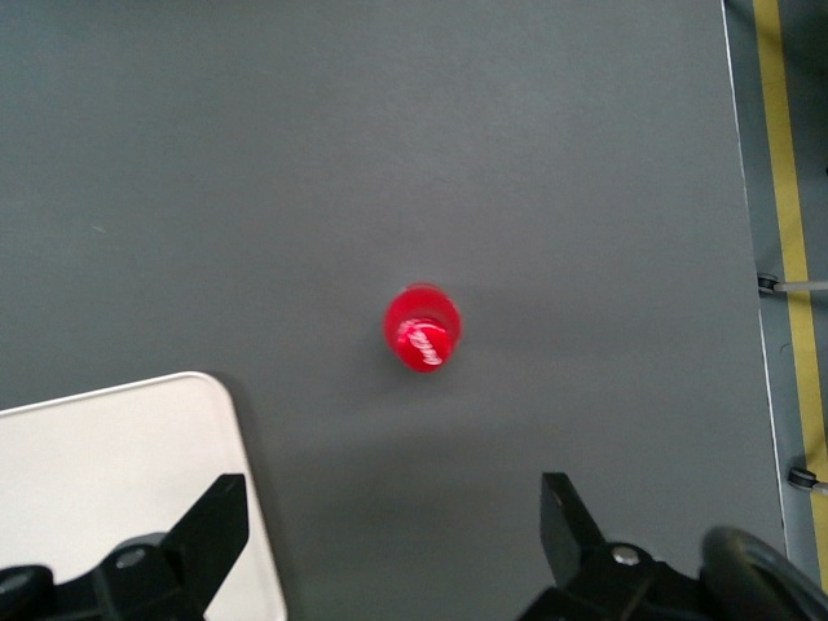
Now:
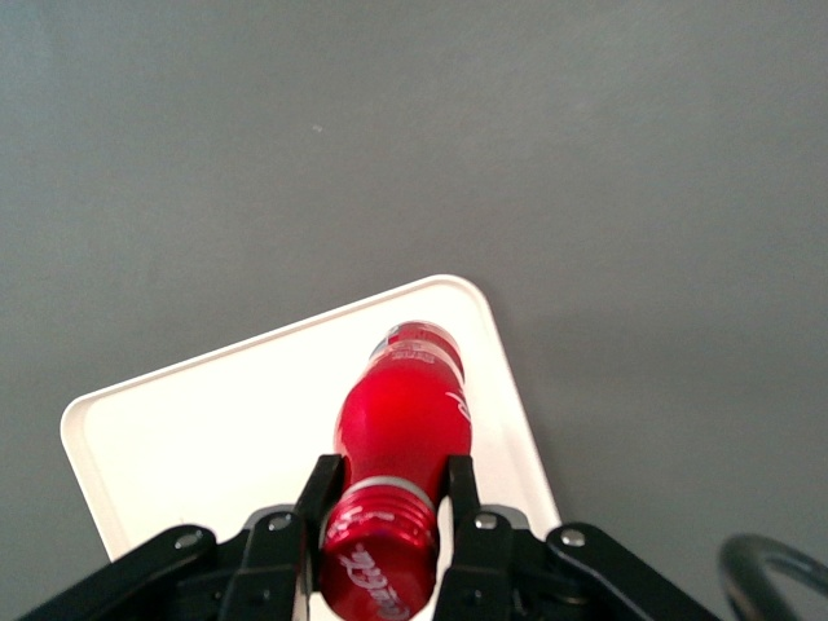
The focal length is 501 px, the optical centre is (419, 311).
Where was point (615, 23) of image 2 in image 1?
[356, 187]
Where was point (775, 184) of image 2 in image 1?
[468, 331]
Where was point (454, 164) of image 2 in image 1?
[215, 280]
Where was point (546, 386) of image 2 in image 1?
[278, 473]
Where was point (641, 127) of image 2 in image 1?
[369, 272]
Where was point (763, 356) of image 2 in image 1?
[452, 464]
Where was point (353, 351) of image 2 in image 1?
[112, 428]
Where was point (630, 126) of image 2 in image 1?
[361, 270]
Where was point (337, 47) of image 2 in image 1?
[122, 165]
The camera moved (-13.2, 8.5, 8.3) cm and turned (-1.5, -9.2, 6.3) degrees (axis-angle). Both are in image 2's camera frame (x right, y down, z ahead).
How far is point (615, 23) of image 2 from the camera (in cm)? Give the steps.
In image 1: (356, 187)
Lens distortion: small
Without the rotation = (356, 187) rotated by (1.5, 9.2, -6.3) degrees = (423, 177)
Disparity in x = 423 − 615 = -192 px
Pixels from centre = 423 − 419 = 4 px
Depth = (focal length × move right − pixels from centre × move ahead) ÷ disparity = (501 × (-13.2) − 4 × 8.3) ÷ (-192) = (-6613.2 − 33.2) ÷ (-192) = -6646.4 ÷ (-192) = 34.6 cm
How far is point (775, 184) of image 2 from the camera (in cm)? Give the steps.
In image 1: (468, 331)
Lens distortion: small
Without the rotation = (468, 331) rotated by (1.5, 9.2, -6.3) degrees = (552, 308)
Disparity in x = 552 − 775 = -223 px
Pixels from centre = 552 − 419 = 133 px
Depth = (focal length × move right − pixels from centre × move ahead) ÷ disparity = (501 × (-13.2) − 133 × 8.3) ÷ (-223) = (-6613.2 − 1103.9) ÷ (-223) = -7717.1 ÷ (-223) = 34.6 cm
